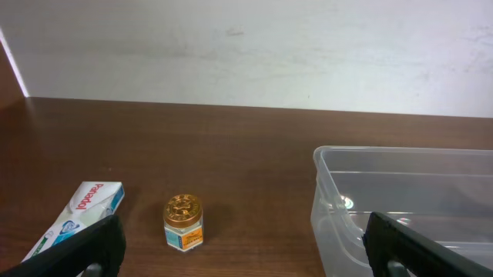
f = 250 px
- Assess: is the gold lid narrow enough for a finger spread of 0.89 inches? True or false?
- false
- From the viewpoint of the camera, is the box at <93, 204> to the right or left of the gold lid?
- left
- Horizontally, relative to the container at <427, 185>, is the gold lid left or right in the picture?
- left
